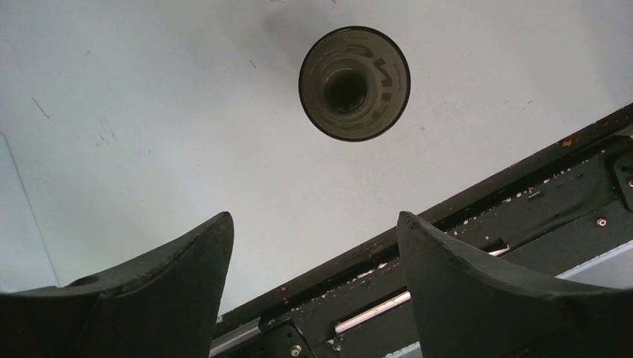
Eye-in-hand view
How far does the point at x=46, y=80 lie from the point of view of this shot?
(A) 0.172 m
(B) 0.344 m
B
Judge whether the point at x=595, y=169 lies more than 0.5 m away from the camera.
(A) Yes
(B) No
B
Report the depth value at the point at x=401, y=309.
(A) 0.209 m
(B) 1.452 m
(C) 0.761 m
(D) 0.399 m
D
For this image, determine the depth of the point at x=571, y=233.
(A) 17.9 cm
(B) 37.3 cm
B
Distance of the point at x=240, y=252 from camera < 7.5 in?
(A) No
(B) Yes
A
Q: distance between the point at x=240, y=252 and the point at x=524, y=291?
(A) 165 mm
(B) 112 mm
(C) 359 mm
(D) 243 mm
C
